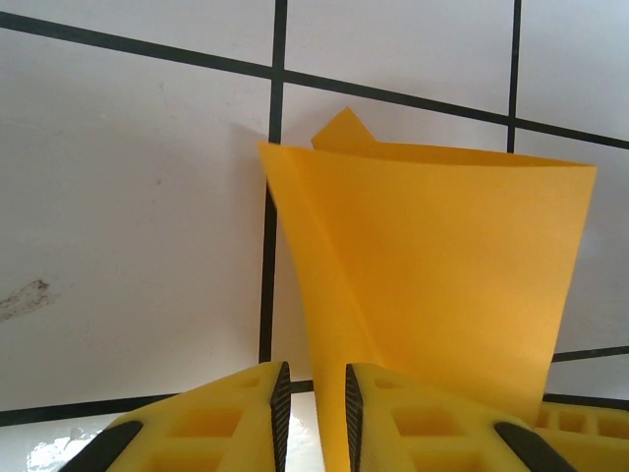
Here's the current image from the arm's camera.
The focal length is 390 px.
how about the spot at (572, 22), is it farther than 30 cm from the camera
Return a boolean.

false

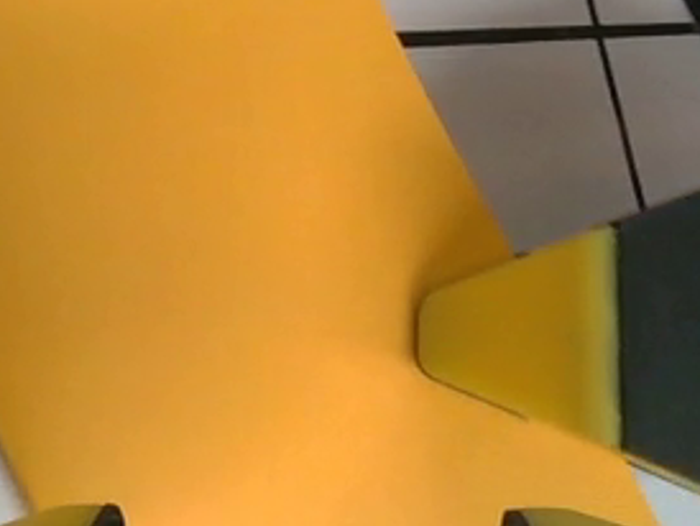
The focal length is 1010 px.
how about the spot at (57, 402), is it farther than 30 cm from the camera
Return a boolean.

false

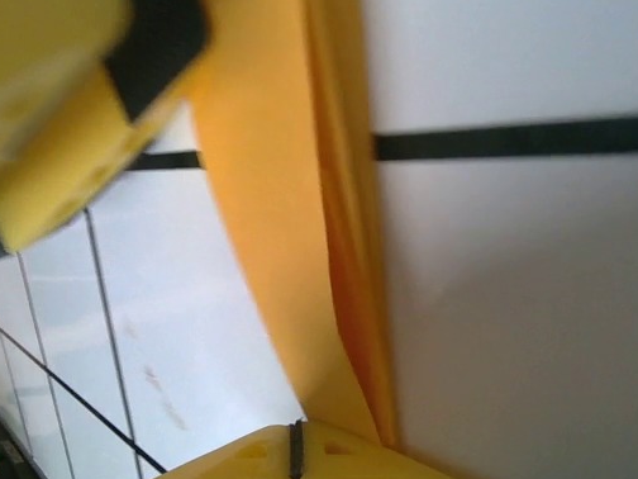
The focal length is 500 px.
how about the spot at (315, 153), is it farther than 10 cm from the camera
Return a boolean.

false

